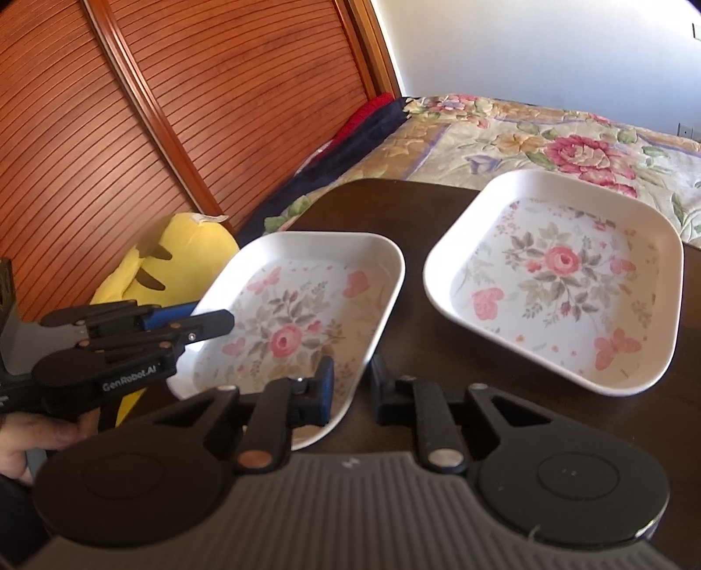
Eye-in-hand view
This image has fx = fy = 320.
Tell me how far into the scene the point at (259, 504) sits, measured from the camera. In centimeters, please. 4
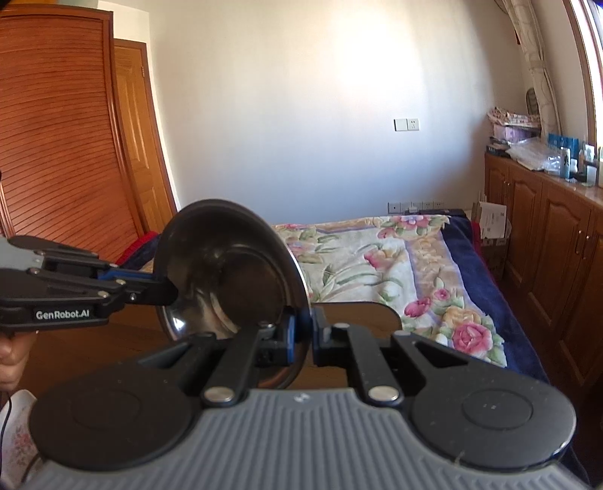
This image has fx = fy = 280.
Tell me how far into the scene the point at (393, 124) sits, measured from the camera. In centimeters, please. 167
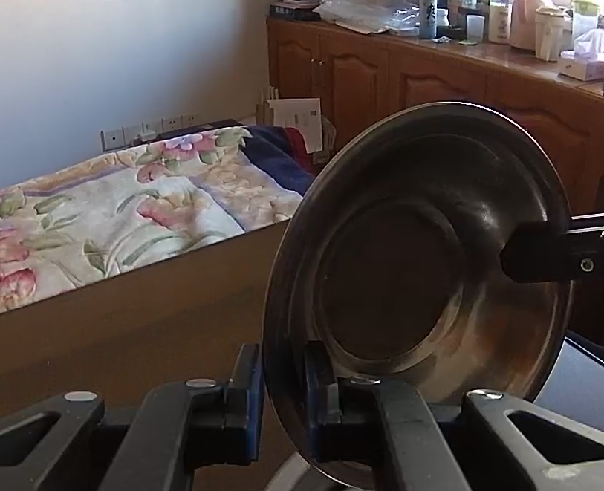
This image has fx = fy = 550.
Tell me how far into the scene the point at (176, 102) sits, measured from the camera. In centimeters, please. 212
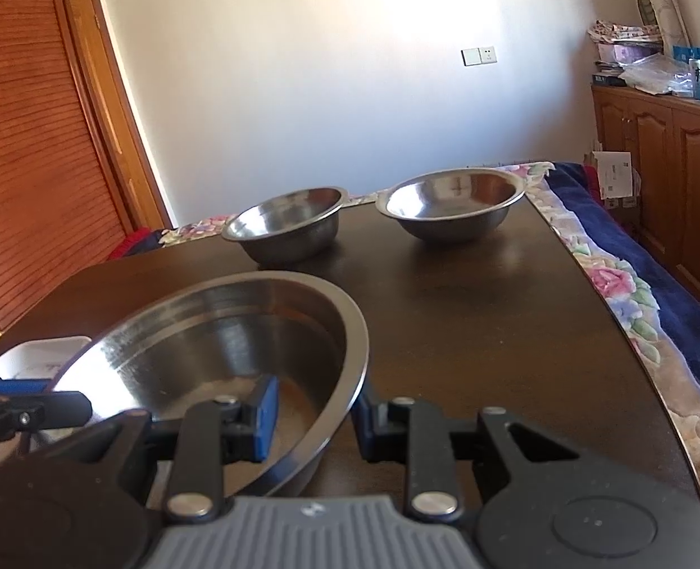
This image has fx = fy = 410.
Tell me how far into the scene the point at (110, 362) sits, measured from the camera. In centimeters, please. 18
